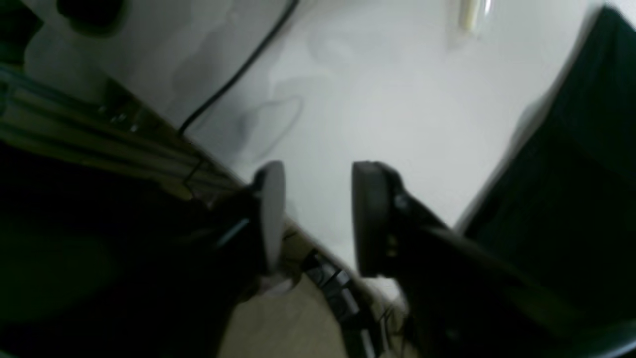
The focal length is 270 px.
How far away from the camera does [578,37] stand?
0.714 ft

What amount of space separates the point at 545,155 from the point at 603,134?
0.044 metres

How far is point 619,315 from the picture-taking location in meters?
0.179

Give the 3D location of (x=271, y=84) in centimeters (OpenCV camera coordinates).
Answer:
(-5.4, -10.2, 28.2)

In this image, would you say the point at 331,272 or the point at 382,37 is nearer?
the point at 382,37

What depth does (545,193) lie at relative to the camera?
204mm

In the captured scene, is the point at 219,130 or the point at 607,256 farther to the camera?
the point at 219,130

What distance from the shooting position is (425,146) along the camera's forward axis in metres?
0.232

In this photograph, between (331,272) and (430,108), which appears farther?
(331,272)

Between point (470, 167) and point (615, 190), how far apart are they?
0.322 feet

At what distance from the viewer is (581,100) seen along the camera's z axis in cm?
20.9

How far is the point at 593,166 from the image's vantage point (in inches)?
7.83

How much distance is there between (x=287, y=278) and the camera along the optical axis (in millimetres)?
997

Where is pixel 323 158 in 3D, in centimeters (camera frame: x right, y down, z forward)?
(0.0, -2.2, 25.3)

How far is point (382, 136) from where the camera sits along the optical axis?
0.243m

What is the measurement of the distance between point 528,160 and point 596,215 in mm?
58

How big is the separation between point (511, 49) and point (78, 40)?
0.499m

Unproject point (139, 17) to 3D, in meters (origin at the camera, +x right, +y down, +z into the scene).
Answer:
(-0.234, -0.210, 0.340)

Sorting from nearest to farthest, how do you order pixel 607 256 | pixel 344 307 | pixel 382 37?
pixel 607 256 < pixel 382 37 < pixel 344 307

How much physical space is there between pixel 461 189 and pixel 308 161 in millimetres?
133

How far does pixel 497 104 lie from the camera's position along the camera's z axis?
0.224 meters

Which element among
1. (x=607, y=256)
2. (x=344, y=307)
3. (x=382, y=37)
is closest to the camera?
(x=607, y=256)

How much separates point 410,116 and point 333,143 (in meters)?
0.072
